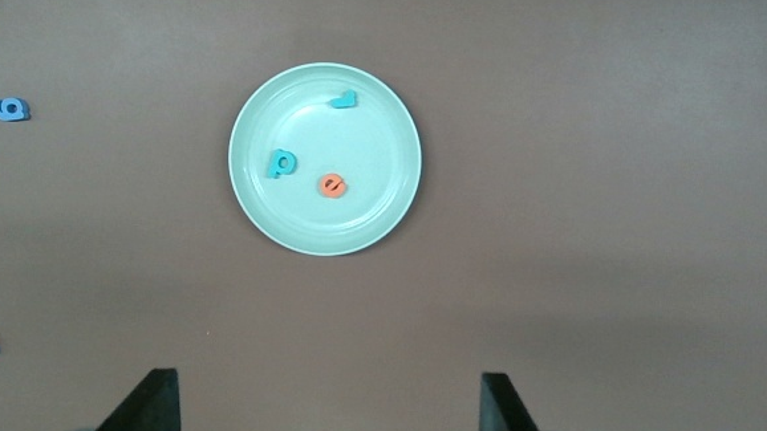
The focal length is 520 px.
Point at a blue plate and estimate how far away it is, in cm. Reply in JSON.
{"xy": [321, 125], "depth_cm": 54.1}
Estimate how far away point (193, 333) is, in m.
0.58
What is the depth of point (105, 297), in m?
0.58
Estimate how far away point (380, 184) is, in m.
0.55
